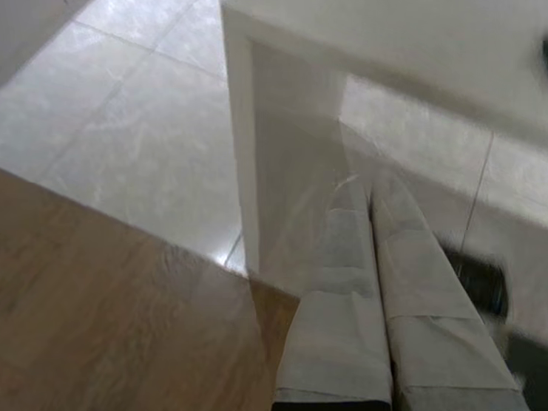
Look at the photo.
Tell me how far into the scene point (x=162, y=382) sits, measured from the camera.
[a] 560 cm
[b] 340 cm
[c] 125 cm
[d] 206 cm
[c]

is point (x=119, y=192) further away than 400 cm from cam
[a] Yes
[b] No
[b]

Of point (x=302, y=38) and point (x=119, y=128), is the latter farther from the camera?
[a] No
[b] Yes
[b]

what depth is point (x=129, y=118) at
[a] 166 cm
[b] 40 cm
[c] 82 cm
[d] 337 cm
[a]

